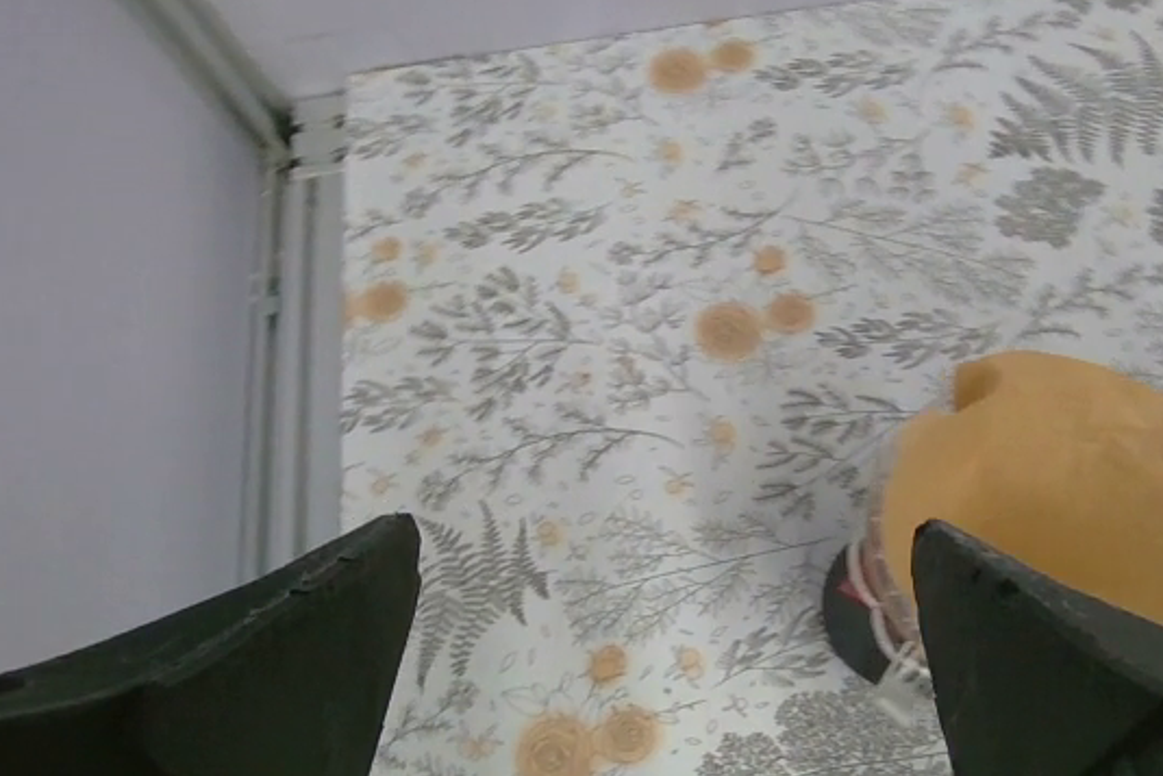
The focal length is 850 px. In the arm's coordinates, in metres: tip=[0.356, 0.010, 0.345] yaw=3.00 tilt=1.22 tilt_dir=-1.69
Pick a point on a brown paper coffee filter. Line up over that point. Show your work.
Brown paper coffee filter: at (1061, 459)
Going straight down, the gripper lands at: (708, 670)
Error right in the picture ≈ 0.106 m
Error up in the picture ≈ 0.039 m
Picture right, in the arm's axes = (cos(yaw), sin(yaw)) = (cos(3.00), sin(3.00)) = (-0.990, 0.141)
Picture up, in the arm's axes = (-sin(yaw), cos(yaw)) = (-0.141, -0.990)
Move = error right * picture right + error up * picture up = 0.106 * (-0.990, 0.141) + 0.039 * (-0.141, -0.990) = (-0.110, -0.024) m
Target = tip + move = (0.356, 0.010) + (-0.110, -0.024) = (0.246, -0.014) m
Distance to move = sqrt((-0.110)^2 + (-0.024)^2) = 0.113 m
Already lined up (within 0.02 m)? 0.113 >= 0.02, so no
